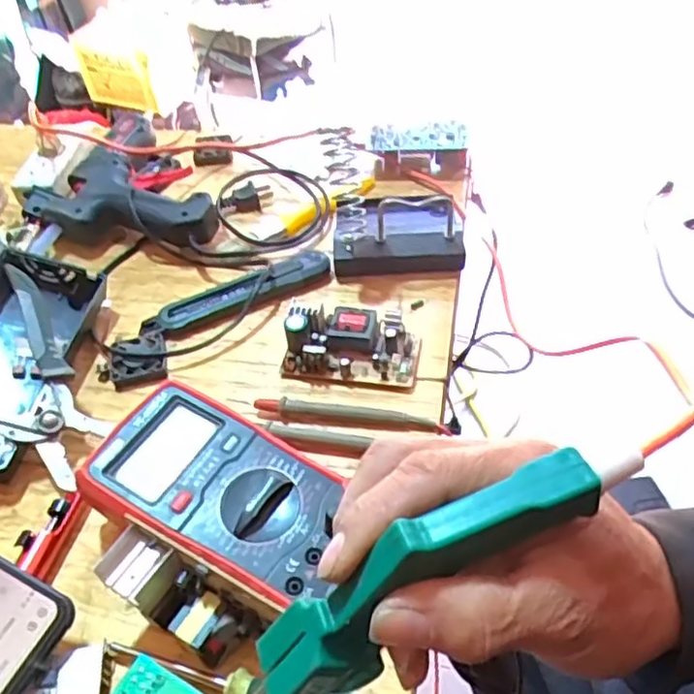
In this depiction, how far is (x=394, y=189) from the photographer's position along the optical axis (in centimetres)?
63.9

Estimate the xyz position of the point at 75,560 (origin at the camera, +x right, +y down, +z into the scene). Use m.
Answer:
(-0.166, 0.130, 0.406)

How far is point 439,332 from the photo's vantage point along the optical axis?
0.512m

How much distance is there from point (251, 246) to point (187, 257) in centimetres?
5.6

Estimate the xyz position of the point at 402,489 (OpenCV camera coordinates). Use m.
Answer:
(0.019, 0.048, 0.221)

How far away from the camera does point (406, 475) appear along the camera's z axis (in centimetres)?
22.5

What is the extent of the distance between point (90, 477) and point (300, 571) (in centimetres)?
13.4

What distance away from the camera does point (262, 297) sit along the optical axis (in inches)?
21.29

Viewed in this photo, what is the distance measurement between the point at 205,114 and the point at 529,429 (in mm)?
869

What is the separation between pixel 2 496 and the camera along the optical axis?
0.437m

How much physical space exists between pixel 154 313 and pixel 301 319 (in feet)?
0.460

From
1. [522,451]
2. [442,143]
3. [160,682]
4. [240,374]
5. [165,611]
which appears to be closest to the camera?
[522,451]

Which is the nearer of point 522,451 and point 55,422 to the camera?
point 522,451

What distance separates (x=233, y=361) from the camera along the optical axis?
0.506 metres

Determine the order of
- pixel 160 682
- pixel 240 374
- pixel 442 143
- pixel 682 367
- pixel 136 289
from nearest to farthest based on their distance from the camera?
1. pixel 160 682
2. pixel 240 374
3. pixel 136 289
4. pixel 442 143
5. pixel 682 367

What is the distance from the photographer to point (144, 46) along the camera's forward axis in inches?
54.11

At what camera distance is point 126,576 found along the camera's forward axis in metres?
0.346

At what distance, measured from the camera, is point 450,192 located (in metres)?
0.626

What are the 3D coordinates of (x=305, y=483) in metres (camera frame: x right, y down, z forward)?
(-0.024, 0.079, 0.385)

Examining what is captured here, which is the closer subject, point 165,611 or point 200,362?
point 165,611

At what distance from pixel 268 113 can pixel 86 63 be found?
1.467ft

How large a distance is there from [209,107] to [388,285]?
35.86 inches

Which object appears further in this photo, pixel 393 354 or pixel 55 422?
pixel 393 354
